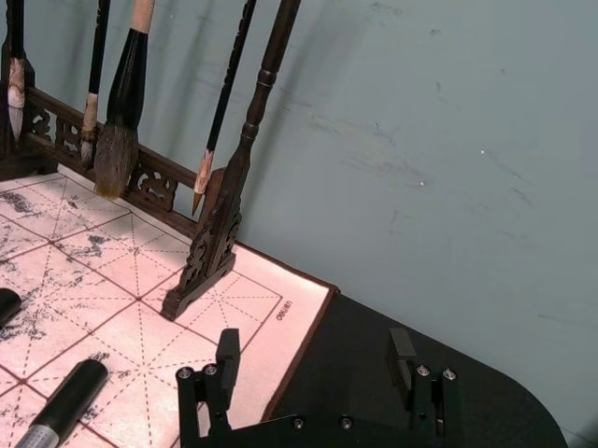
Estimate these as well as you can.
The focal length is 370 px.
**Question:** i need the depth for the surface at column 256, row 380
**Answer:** 0.281 metres

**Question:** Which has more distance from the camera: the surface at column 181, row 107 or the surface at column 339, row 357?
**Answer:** The surface at column 181, row 107

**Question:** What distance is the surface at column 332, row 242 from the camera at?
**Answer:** 0.419 metres

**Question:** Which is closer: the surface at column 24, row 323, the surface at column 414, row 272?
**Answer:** The surface at column 24, row 323

